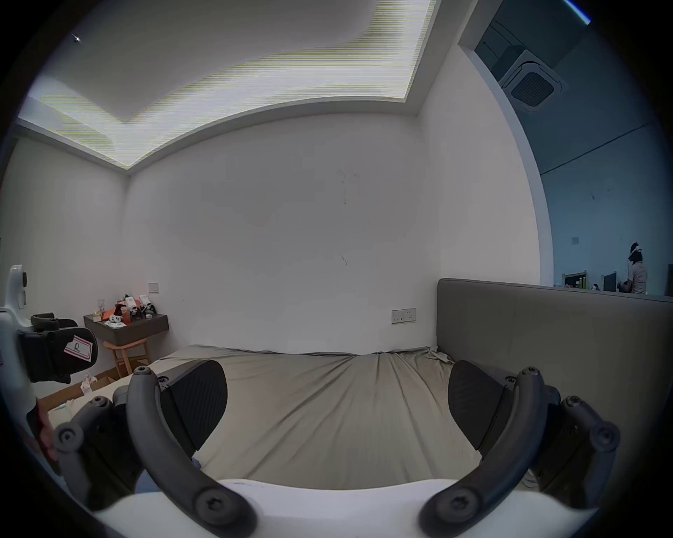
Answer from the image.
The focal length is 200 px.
lens-to-spot at pixel (424, 259) distance (feet) = 4.3
the spot at pixel (478, 294) distance from viewpoint (feet) = 2.6
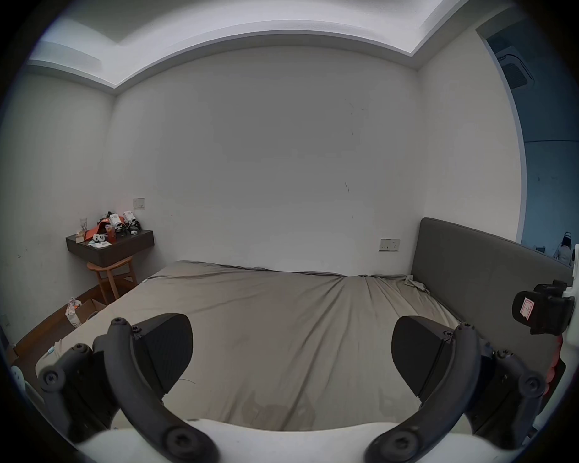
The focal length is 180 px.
lens-to-spot at pixel (322, 283) distance (feet) = 3.9
the spot at pixel (278, 88) distance from viewpoint (feet) = 3.5
